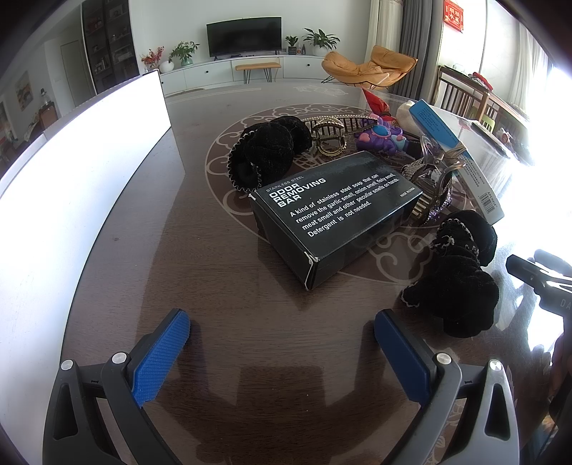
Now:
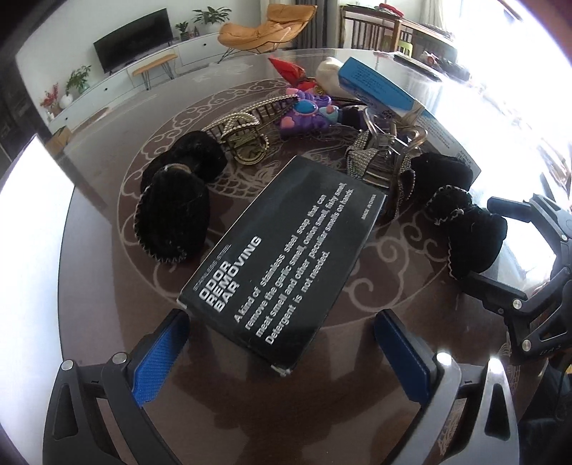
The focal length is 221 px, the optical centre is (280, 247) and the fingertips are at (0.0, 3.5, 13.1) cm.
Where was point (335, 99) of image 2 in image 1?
[406, 133]
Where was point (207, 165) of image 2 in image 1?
[297, 140]
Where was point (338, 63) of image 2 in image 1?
[413, 103]
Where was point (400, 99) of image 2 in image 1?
[448, 138]
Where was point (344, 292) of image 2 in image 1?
[373, 257]
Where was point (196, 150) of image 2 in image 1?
[293, 125]
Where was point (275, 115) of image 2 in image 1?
[356, 129]
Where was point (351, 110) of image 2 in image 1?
[415, 144]
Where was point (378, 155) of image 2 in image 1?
[425, 171]
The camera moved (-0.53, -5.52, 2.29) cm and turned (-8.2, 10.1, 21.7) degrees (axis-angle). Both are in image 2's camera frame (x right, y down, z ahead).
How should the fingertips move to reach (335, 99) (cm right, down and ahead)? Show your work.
In image 1: (406, 133)
Lens distortion: too large to triangulate
Depth by eye: about 16.3 cm
Right of the camera: about 5.1 cm
Down from the camera: about -13.5 cm
Offset = (right, down, depth) - fingertips = (5.1, -13.5, 16.3) - (0.0, 3.5, 13.1) = (5.1, -17.0, 3.2) cm
Would the fingertips close on that exact spot? no
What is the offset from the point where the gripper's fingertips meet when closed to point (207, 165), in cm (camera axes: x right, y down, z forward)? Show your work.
In image 1: (297, 140)
Lens distortion: too large to triangulate
Depth by eye: about 13.8 cm
Right of the camera: about -5.0 cm
Down from the camera: about -5.6 cm
Offset = (right, down, depth) - fingertips = (-5.0, -5.6, 13.8) - (0.0, 3.5, 13.1) = (-5.0, -9.1, 0.7) cm
Would the fingertips close on that exact spot? no
